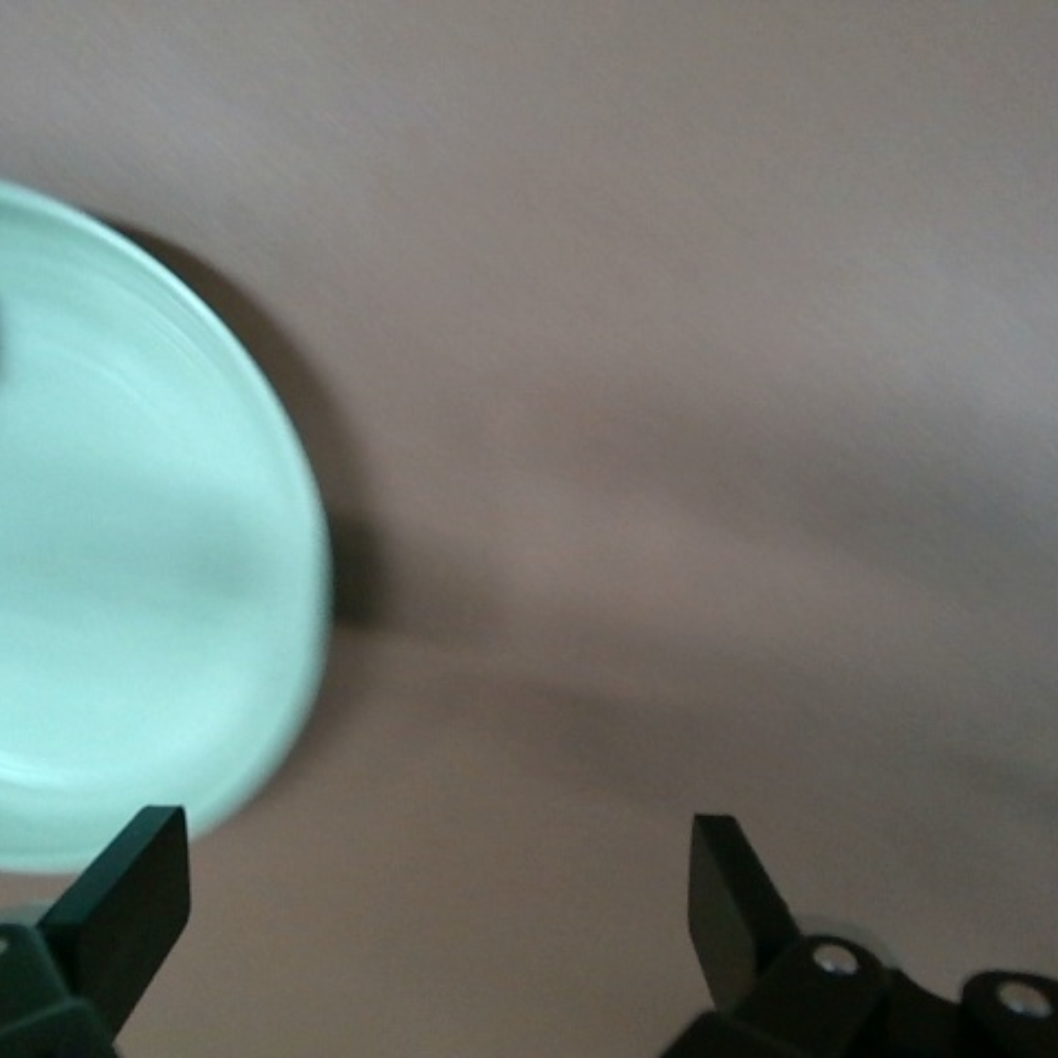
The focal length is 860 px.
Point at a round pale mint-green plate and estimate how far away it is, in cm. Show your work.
Position in the image: (258, 642)
Endpoints: (56, 201), (56, 871)
Size in the image = 871 - 201 = 670 px
Actual size ≈ 19.5 cm
Distance = focal length · actual size / size in the image = 860 · 19.5 / 670 = 25.0 cm
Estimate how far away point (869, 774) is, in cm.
26.1
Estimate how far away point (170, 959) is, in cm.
29.6
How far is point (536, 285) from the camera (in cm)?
23.0
